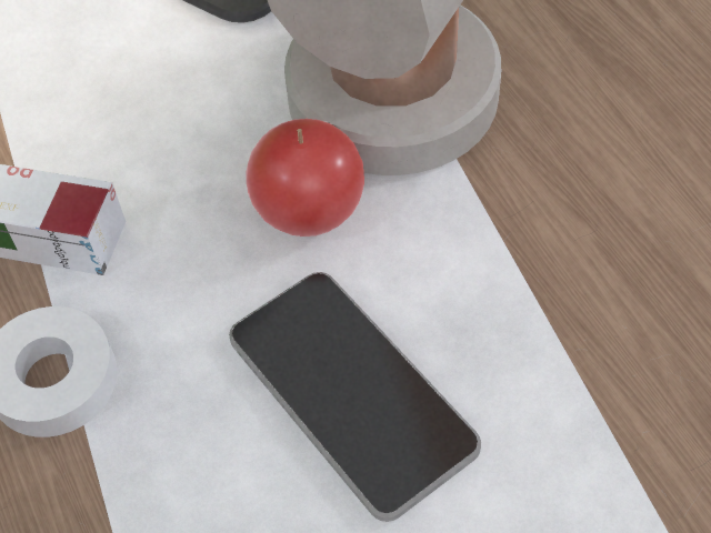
From where the picture was taken, the phone at column 356, row 395 is about 0.603 m away.
Relative to the camera, the surface at column 324, row 395 sits at a depth of 0.603 m.
Seen from the camera, the surface at column 418, row 391 lies at a depth of 0.603 m.
The estimated depth of the surface at column 312, row 372 from the camera is 0.612 m.
Seen from the camera, the surface at column 296, row 176 lies at a depth of 0.624 m.
The surface at column 37, row 42 has a depth from the camera of 0.774 m.
The surface at column 439, row 43 is at a depth of 0.654 m.
The surface at column 439, row 43 and the phone at column 356, row 395 sit about 0.210 m from each other.
